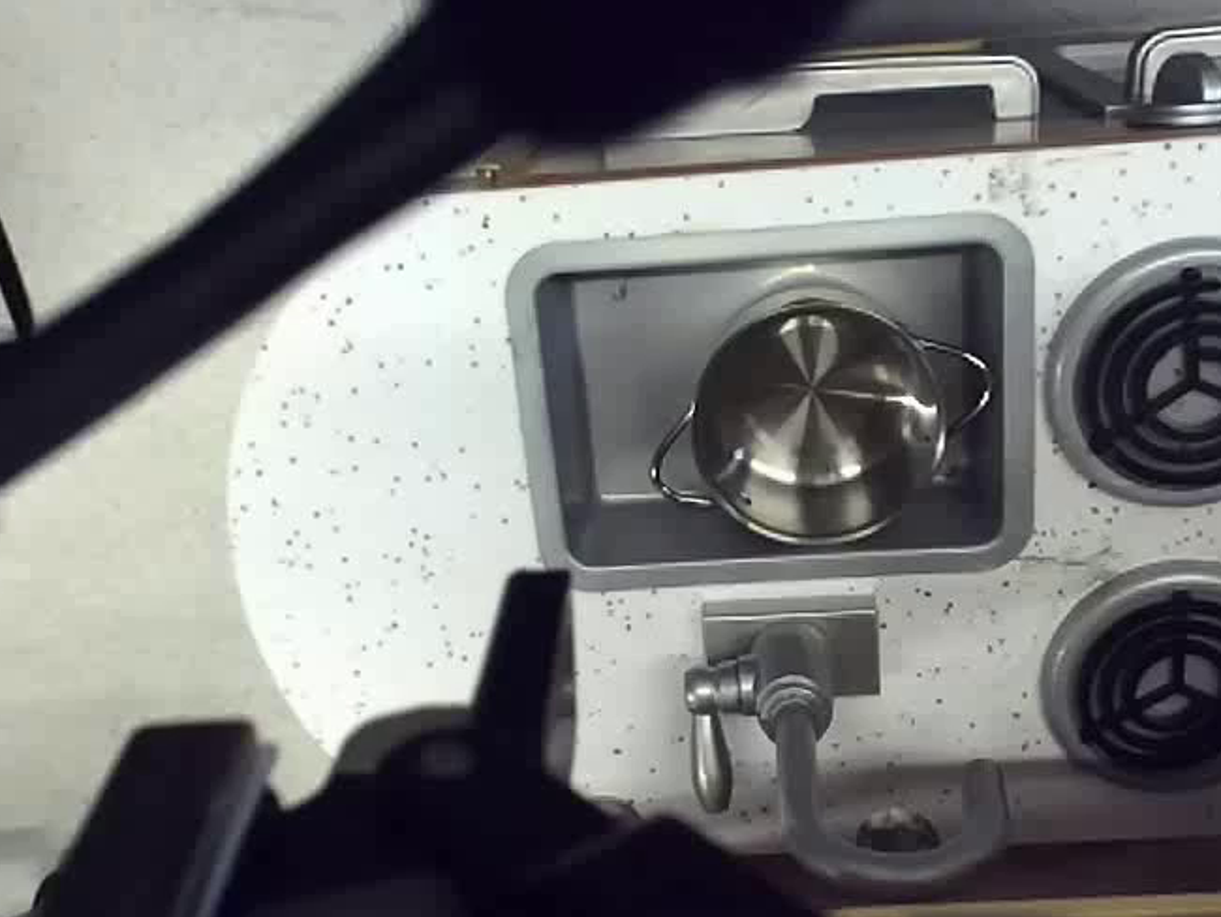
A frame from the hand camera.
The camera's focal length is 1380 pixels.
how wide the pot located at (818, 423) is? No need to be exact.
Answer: Close to 5in.
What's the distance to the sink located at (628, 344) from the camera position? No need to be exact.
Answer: It's 29in away.
